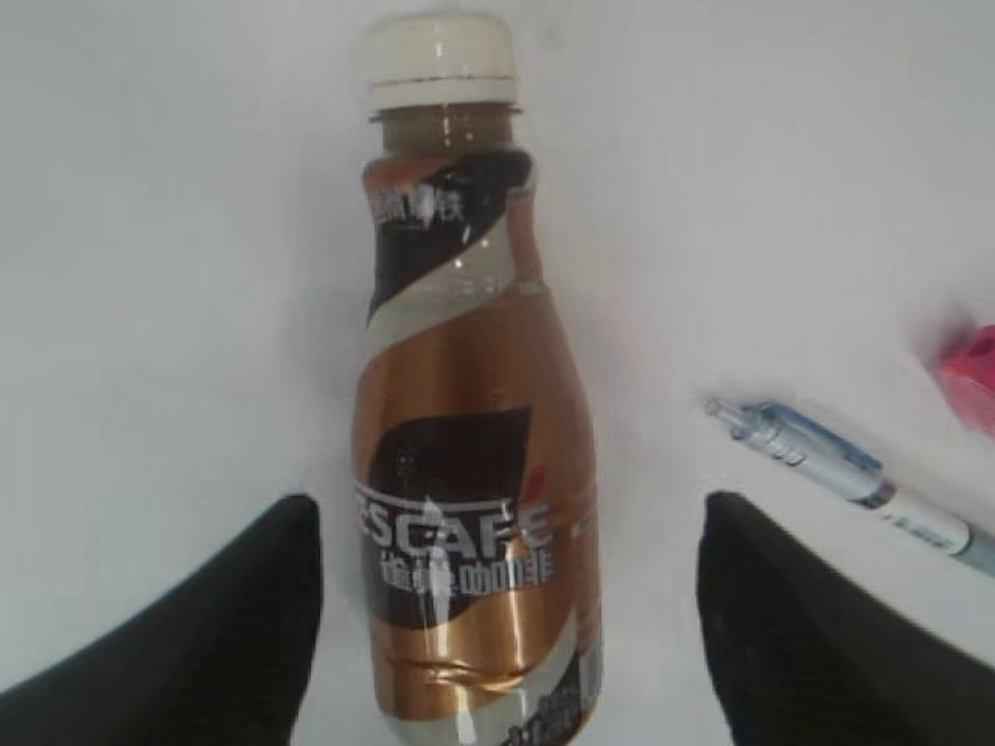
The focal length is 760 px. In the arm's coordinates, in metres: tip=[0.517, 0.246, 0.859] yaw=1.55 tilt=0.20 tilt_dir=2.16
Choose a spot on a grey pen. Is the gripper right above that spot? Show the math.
Grey pen: at (768, 428)
Where the gripper would land: (481, 461)
Offset right in the image ~ 0.087 m
Offset up in the image ~ -0.014 m, after correcting for the viewing angle (in raw pixels, the point is above the landing spot)
Image right, in the arm's axes = (cos(yaw), sin(yaw)) = (cos(1.55), sin(1.55)) = (0.021, 1.000)
Image up, in the arm's axes = (-sin(yaw), cos(yaw)) = (-1.000, 0.021)
Move = offset right * image right + offset up * image up = 0.087 * (0.021, 1.000) + (-0.014) * (-1.000, 0.021) = (0.016, 0.087) m
Goal = tip + move = (0.517, 0.246) + (0.016, 0.087) = (0.533, 0.333) m
Length of the move = sqrt(0.016**2 + 0.087**2) = 0.088 m
Lined up (within 0.02 m)? 0.088 >= 0.02, so no
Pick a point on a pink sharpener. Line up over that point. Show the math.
Pink sharpener: at (969, 369)
Where the gripper would land: (481, 461)
Offset right in the image ~ 0.139 m
Offset up in the image ~ 0.004 m
Image right, in the arm's axes = (cos(yaw), sin(yaw)) = (cos(1.55), sin(1.55)) = (0.021, 1.000)
Image up, in the arm's axes = (-sin(yaw), cos(yaw)) = (-1.000, 0.021)
Move = offset right * image right + offset up * image up = 0.139 * (0.021, 1.000) + 0.004 * (-1.000, 0.021) = (-0.001, 0.139) m
Goal = tip + move = (0.517, 0.246) + (-0.001, 0.139) = (0.516, 0.385) m
Length of the move = sqrt((-0.001)**2 + 0.139**2) = 0.139 m
Lined up already (within 0.02 m)? 0.139 >= 0.02, so no
